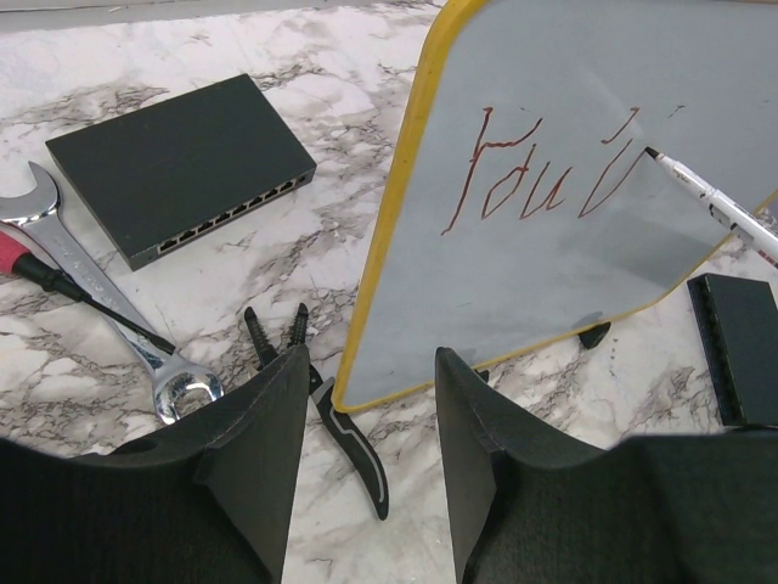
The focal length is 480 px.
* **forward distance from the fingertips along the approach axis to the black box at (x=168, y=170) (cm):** 20.8
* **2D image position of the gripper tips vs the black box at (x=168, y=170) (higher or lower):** lower
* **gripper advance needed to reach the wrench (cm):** 16.5
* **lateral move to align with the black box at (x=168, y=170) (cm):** left by 15.5
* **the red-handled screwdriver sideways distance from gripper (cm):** left by 22.8
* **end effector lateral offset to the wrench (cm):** left by 23.4
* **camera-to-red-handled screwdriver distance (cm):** 29.4
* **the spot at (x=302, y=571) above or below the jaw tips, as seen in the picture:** below
